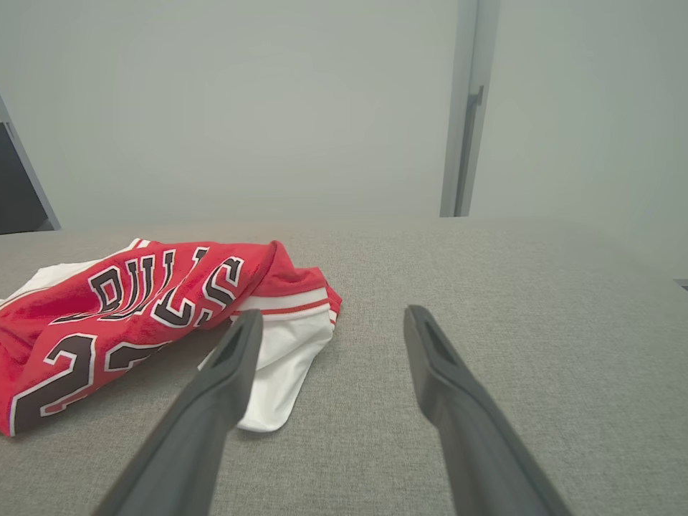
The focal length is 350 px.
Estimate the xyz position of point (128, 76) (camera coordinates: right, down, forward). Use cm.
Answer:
(-43.3, -36.6, 71.4)

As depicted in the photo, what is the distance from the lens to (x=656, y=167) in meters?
0.742

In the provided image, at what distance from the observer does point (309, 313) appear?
0.222 meters

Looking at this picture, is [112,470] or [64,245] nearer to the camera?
[112,470]

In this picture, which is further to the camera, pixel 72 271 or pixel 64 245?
pixel 64 245

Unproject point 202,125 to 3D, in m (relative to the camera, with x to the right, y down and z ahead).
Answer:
(-0.298, -0.277, 0.753)

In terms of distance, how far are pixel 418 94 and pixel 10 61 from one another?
0.840 metres

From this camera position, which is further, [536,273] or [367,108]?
[367,108]

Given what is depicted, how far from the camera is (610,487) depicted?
0.577 feet

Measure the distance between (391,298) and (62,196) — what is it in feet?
3.073

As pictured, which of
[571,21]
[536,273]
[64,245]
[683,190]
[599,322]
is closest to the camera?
[599,322]

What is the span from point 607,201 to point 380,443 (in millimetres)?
829

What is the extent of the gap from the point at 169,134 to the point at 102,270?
0.611m

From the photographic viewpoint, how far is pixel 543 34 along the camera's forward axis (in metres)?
0.650

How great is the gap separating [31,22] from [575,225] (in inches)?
40.56

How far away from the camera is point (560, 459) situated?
0.622ft

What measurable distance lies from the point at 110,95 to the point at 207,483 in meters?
0.899

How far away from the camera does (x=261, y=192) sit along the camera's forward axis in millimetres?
816

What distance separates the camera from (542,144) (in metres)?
0.736

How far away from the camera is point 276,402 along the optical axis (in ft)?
0.683

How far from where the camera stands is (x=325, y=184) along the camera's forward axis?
798 millimetres

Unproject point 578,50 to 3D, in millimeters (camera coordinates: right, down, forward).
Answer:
(414, -366, 657)

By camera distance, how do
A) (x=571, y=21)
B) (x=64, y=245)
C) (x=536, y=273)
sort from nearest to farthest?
(x=536, y=273) < (x=64, y=245) < (x=571, y=21)
